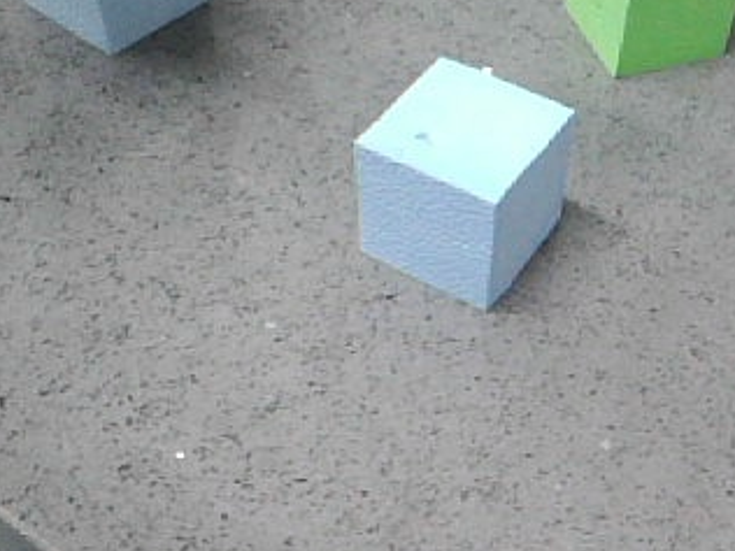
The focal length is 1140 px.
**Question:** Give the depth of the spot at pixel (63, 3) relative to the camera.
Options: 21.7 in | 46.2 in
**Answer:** 21.7 in

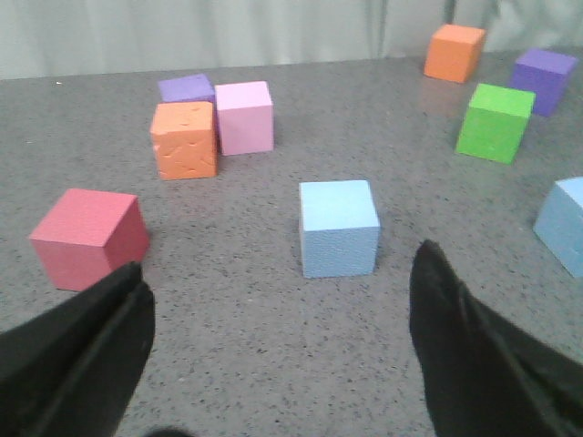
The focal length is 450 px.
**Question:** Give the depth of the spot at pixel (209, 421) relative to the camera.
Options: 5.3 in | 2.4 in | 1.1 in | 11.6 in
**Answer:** 11.6 in

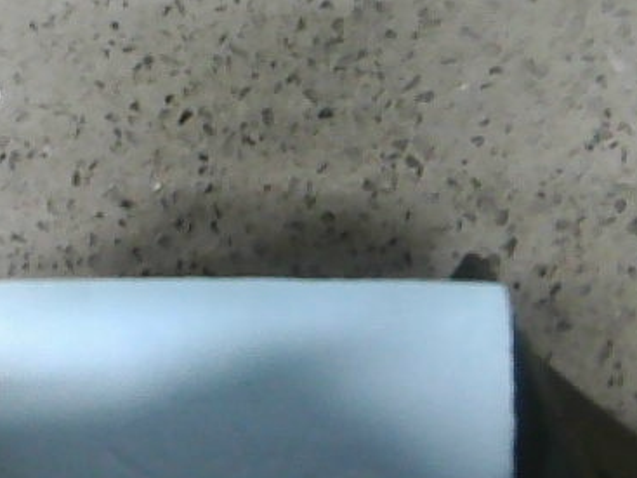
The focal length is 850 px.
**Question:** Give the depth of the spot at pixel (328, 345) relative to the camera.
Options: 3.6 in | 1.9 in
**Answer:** 3.6 in

